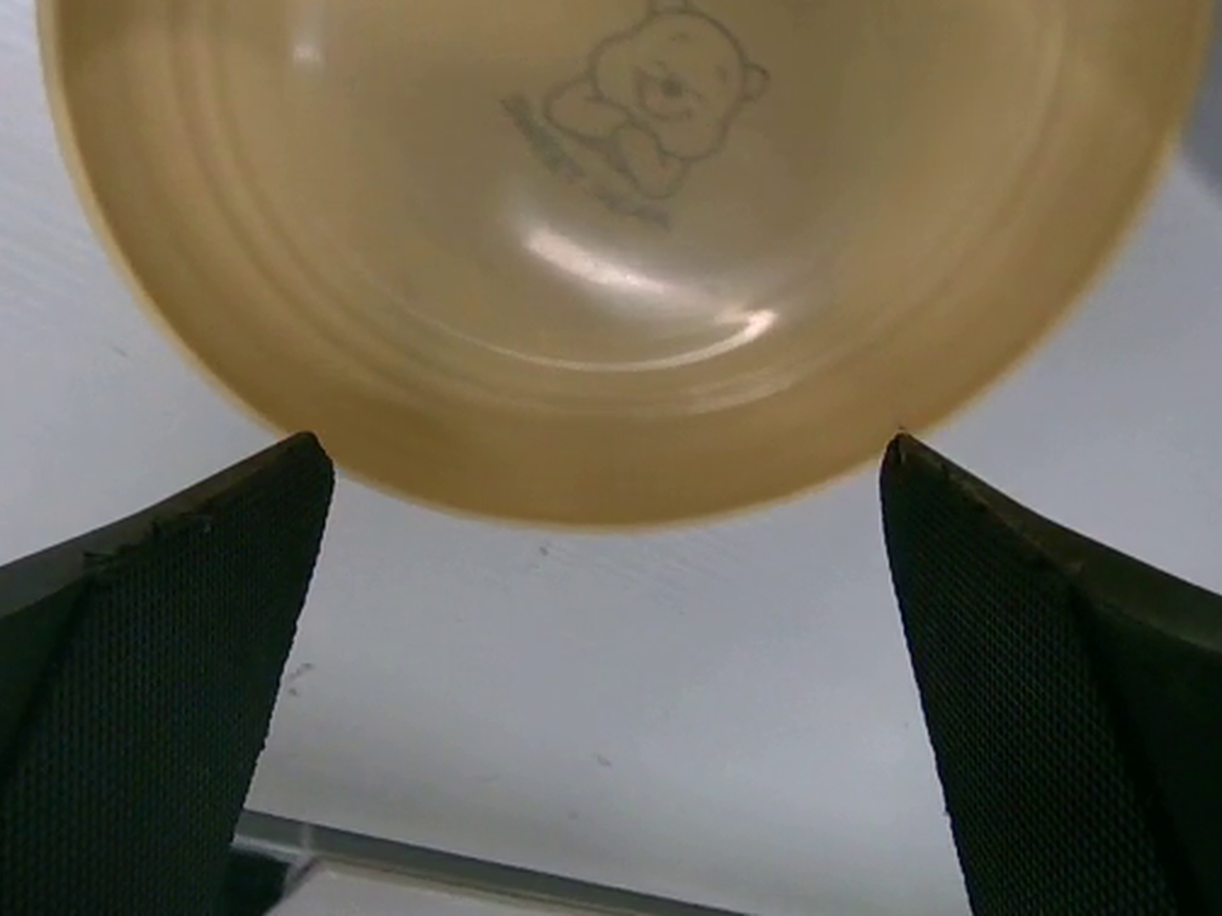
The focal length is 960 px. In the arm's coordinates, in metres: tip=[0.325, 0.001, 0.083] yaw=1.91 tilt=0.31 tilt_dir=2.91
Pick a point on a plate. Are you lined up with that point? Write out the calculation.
Plate: pixel (601, 137)
Going straight down, the gripper lands at: (556, 232)
Error right in the picture ≈ 0.009 m
Error up in the picture ≈ 0.022 m
Picture right, in the arm's axes = (cos(yaw), sin(yaw)) = (cos(1.91), sin(1.91)) = (-0.333, 0.943)
Picture up, in the arm's axes = (-sin(yaw), cos(yaw)) = (-0.943, -0.333)
Move = error right * picture right + error up * picture up = 0.009 * (-0.333, 0.943) + 0.022 * (-0.943, -0.333) = (-0.024, 0.001) m
Goal = tip + move = (0.325, 0.001) + (-0.024, 0.001) = (0.301, 0.002) m
Distance to move = sqrt((-0.024)^2 + 0.001^2) = 0.024 m
Lined up (within 0.02 m)? 0.024 >= 0.02, so no
